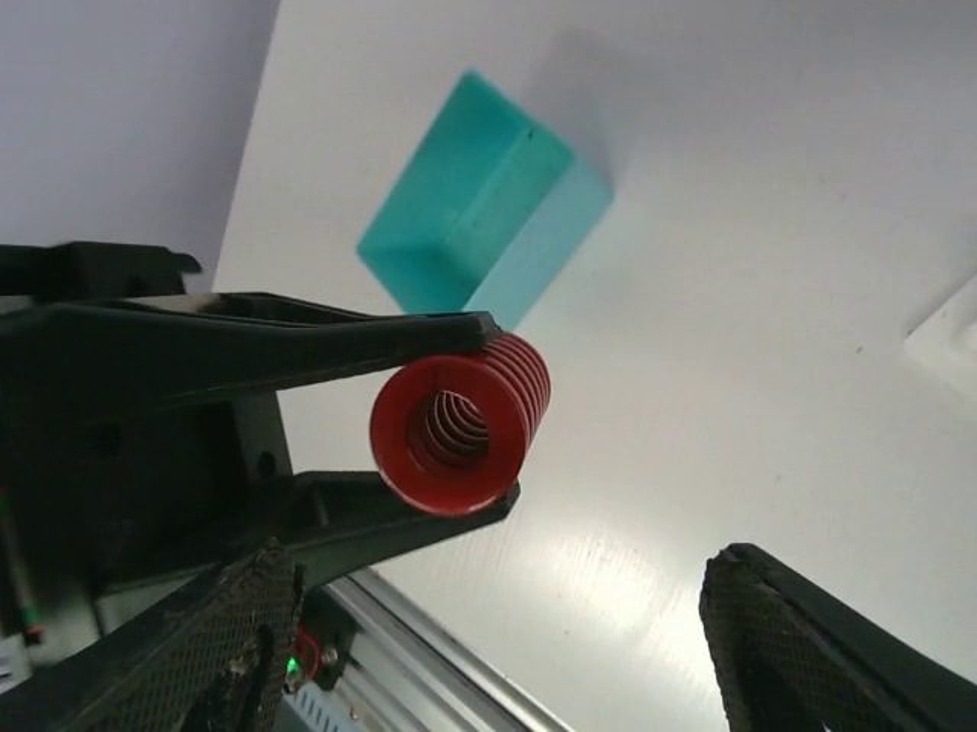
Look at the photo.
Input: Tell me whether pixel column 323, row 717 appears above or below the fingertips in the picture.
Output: Below.
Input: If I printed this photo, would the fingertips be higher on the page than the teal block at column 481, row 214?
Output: No.
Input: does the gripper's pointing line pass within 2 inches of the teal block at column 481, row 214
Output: Yes.
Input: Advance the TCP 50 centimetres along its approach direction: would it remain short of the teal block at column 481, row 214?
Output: No.
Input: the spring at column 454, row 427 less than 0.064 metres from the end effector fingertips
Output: Yes.
